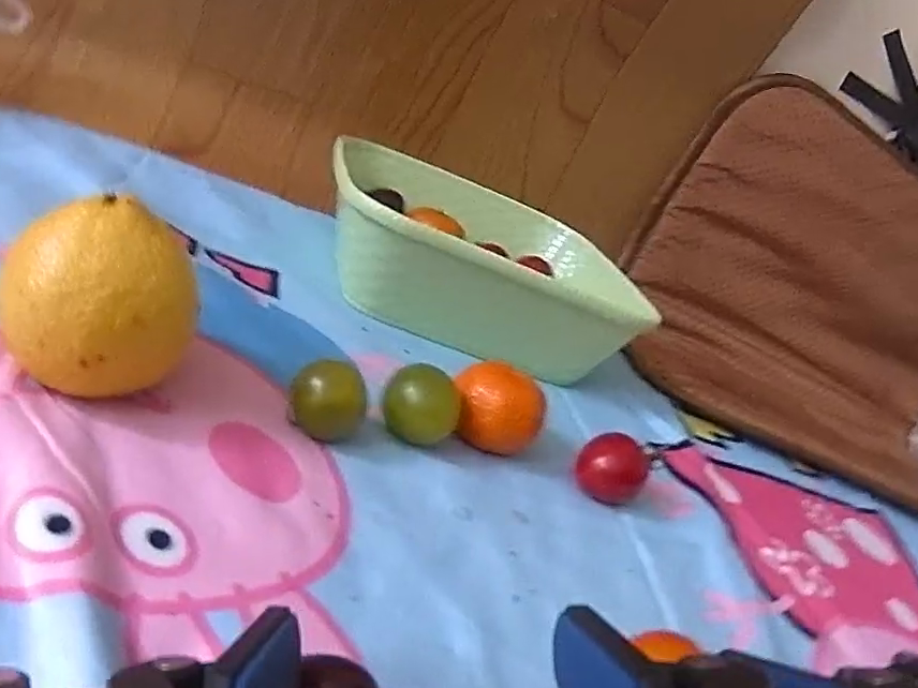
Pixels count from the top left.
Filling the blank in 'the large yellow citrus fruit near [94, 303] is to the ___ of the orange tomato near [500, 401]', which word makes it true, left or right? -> left
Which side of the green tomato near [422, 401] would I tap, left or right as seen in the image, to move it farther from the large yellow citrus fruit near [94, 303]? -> left
